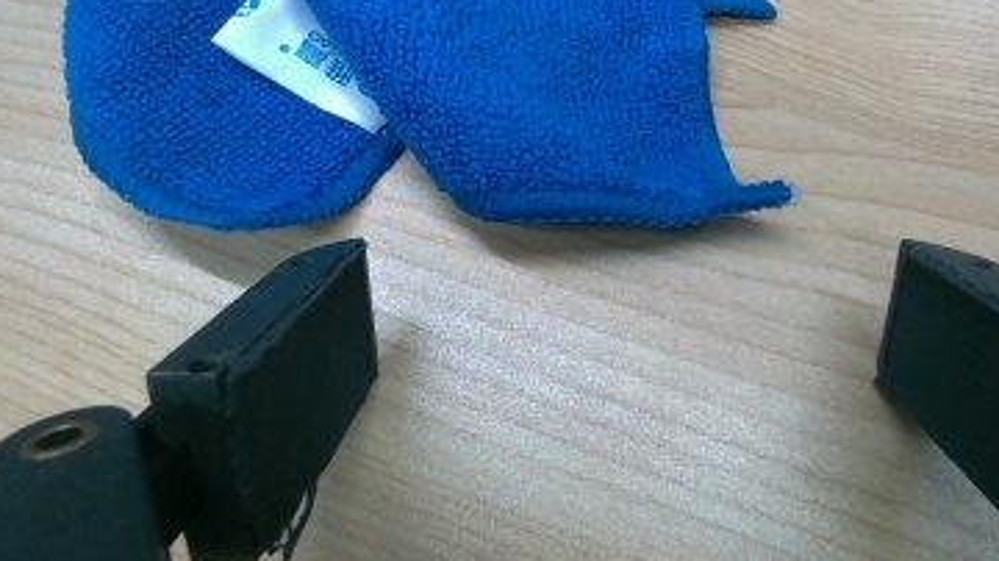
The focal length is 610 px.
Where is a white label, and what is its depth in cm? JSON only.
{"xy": [301, 51], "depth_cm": 12.1}
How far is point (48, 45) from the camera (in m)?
0.136
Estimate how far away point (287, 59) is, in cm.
12.1
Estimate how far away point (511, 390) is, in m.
0.099
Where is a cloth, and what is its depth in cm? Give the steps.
Position in the image: (445, 51)
Edge pixels: (65, 63), (706, 63)
Apparent size = 706 − 65 = 641 px
Physical size ≈ 12.3 cm
Distance = focal length × physical size / apparent size = 610 × 12.3 / 641 = 11.7 cm
